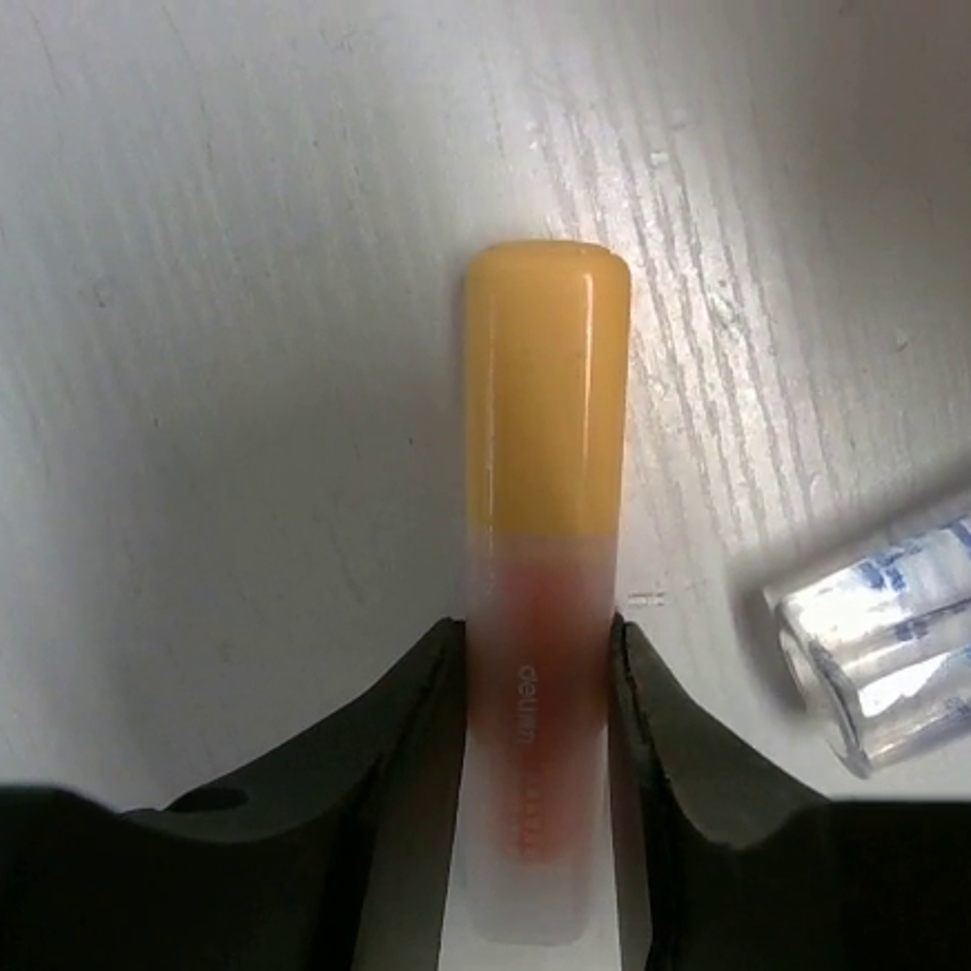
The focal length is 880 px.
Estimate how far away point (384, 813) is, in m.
0.077
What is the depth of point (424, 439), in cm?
14.0
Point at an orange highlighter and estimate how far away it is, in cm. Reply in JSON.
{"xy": [546, 301], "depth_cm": 12.6}
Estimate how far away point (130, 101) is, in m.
0.124
